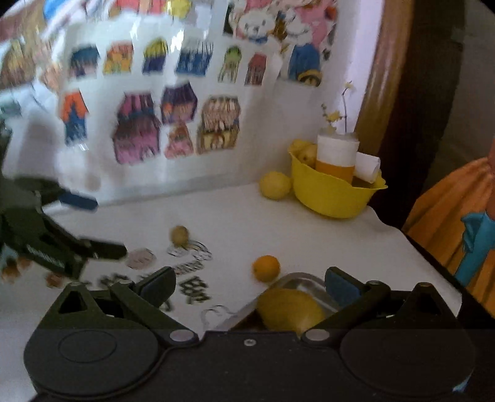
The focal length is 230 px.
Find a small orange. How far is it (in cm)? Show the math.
Location: (267, 265)
Endpoints: (254, 275), (279, 262)
Size in the image = sqrt((279 - 254)^2 + (275 - 262)^2) = 28 px
Real size ≈ 3.5 cm
Distance = focal length * real size / size in the image = 230 * 3.5 / 28 = 28.8 cm
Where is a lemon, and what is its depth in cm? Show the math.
Location: (275, 185)
Endpoints: (259, 180), (290, 190)
Size in the image = sqrt((290 - 259)^2 + (190 - 180)^2) = 33 px
Real size ≈ 6.3 cm
Distance = focal length * real size / size in the image = 230 * 6.3 / 33 = 43.9 cm
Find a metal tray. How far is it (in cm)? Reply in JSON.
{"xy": [246, 318], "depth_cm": 22.8}
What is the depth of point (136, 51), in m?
0.233
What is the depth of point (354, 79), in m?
0.454
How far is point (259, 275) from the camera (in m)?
0.282
